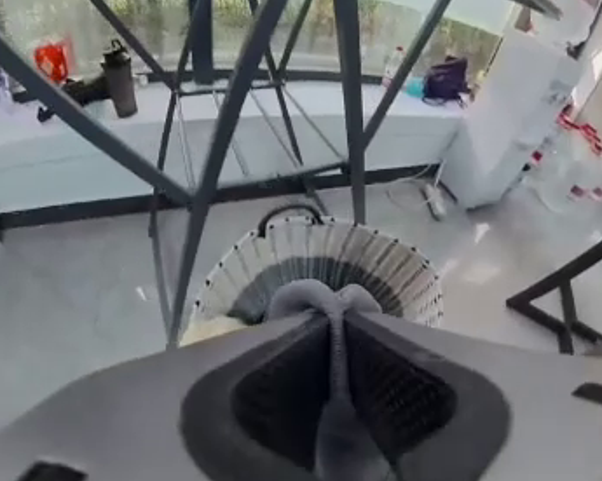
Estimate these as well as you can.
Estimate the camera's range to the point at [526, 251]. No need to be exact. Reply in plain English.
The point at [526, 251] sits 1.05 m from the camera.
Estimate the camera's range to the point at [229, 199]. No need to be exact. Reply in plain English.
The point at [229, 199] sits 1.06 m from the camera.
Estimate the camera's range to the point at [225, 21]. No need to be exact. Reply in plain English.
The point at [225, 21] sits 0.78 m from the camera.
Estimate the camera's range to the point at [444, 82]. No need to be exact. Reply in plain English.
The point at [444, 82] sits 1.01 m from the camera.
